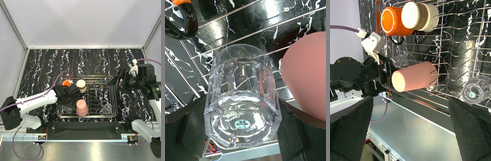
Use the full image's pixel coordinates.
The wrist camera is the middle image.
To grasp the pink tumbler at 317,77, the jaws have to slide right.
